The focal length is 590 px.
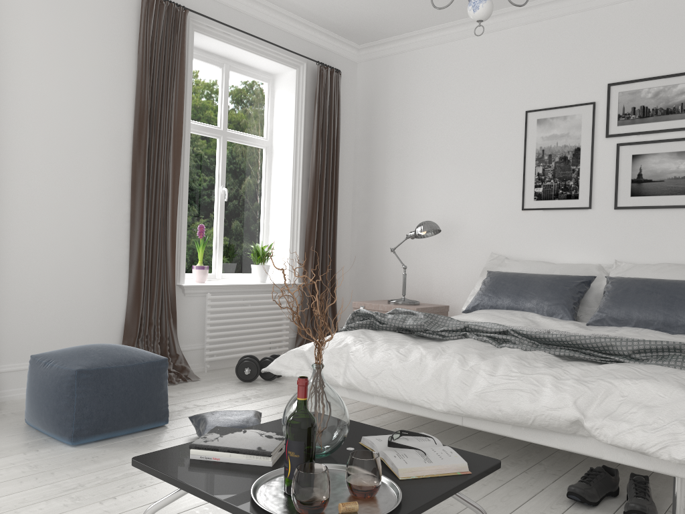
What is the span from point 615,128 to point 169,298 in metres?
3.50

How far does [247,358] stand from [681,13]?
390 centimetres

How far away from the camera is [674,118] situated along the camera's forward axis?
4.15 m

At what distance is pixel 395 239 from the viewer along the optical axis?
5647mm

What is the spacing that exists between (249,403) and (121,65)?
243cm

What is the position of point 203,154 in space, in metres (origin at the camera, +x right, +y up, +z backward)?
(-1.18, 0.86, -5.02)

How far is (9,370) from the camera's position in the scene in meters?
3.54

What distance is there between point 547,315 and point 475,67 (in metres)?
2.35

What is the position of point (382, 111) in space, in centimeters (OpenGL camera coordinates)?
(39, 142, -578)

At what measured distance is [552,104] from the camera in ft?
15.4

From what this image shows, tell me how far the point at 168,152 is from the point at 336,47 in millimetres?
2265

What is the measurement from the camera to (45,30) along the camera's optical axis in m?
3.66

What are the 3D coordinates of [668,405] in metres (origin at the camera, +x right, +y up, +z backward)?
(1.15, -0.53, -2.10)

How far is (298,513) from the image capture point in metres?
1.43

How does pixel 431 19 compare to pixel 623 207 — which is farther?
pixel 431 19

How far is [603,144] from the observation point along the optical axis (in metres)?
4.46

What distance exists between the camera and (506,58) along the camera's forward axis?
4966mm

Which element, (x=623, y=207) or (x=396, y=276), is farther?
(x=396, y=276)

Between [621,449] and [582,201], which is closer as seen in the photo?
[621,449]

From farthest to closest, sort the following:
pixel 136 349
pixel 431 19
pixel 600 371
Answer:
pixel 431 19, pixel 136 349, pixel 600 371

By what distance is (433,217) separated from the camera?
5.39 m

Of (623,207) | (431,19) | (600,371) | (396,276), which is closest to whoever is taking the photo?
(600,371)

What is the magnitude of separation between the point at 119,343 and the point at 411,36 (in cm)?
371
